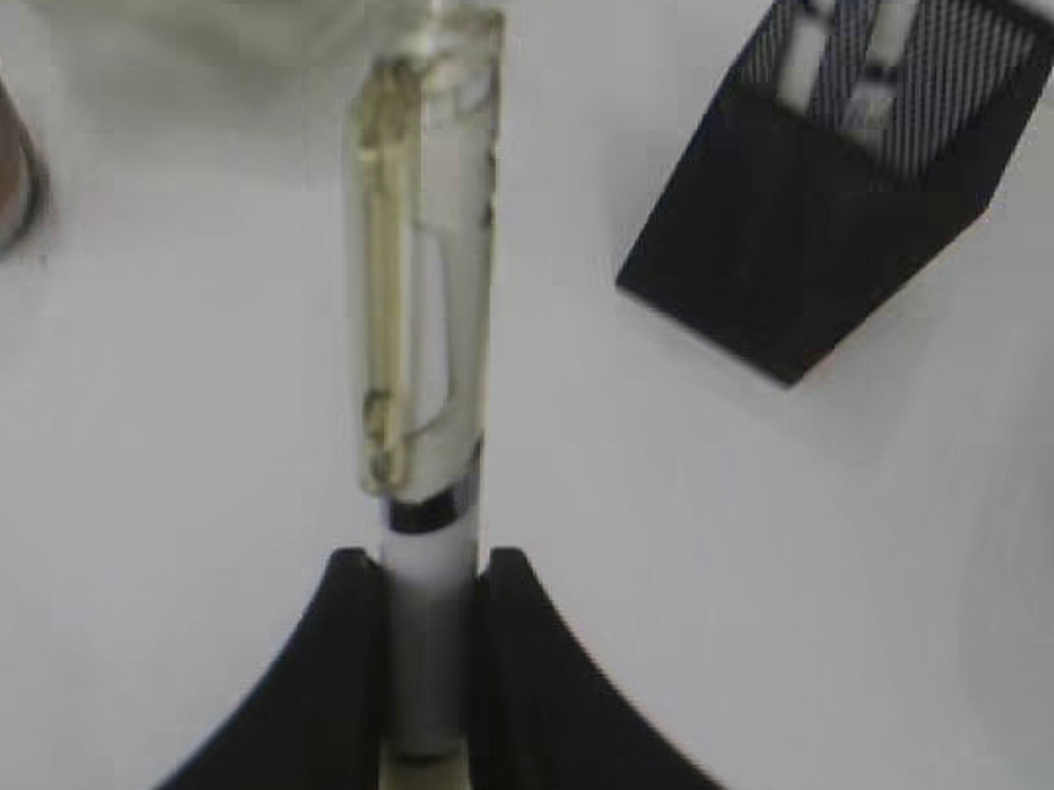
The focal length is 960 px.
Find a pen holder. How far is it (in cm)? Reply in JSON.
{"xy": [786, 230], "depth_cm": 27.6}
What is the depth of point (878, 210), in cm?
25.3
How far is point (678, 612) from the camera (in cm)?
30.4
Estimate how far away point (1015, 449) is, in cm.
33.3
